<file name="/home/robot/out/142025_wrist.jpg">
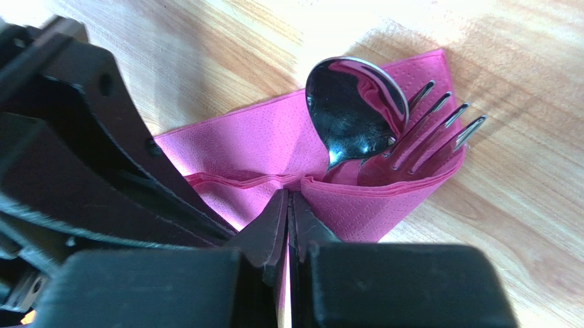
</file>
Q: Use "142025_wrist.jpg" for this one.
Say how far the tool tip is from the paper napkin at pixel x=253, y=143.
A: 3.1 cm.
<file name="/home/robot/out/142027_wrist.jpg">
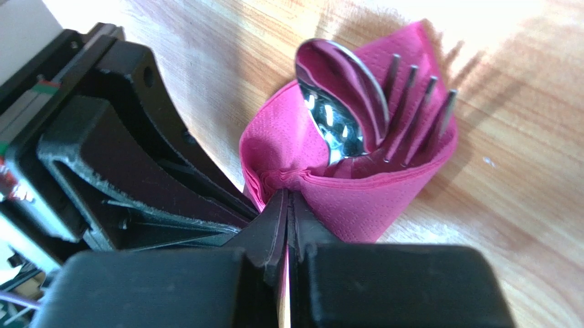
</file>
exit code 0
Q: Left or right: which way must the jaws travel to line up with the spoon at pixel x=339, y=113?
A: Right.
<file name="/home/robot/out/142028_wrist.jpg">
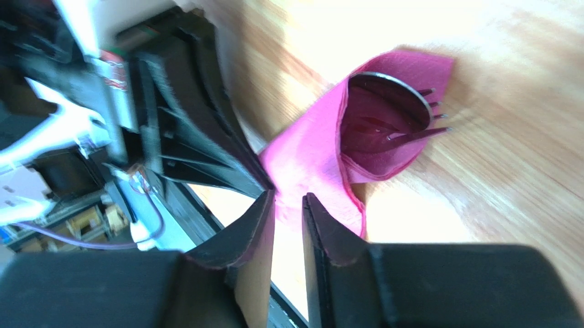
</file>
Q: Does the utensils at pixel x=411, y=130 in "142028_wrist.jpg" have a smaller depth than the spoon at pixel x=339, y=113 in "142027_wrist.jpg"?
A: Nope.
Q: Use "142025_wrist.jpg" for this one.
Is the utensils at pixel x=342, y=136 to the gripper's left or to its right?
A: Right.
